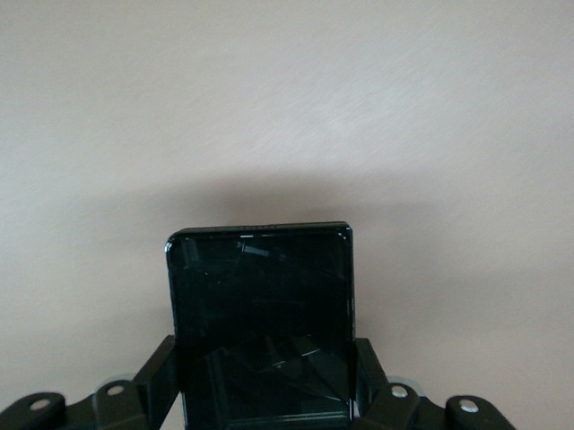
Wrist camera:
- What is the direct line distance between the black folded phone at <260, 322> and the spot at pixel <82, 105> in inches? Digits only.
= 5.8
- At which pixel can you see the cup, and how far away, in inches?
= Not in frame.
